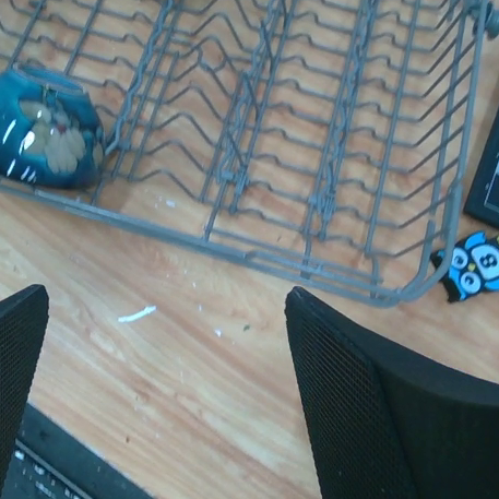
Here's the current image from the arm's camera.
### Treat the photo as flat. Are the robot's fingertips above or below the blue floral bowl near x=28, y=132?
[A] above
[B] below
[B] below

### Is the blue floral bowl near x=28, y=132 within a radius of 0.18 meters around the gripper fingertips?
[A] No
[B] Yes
[A] No

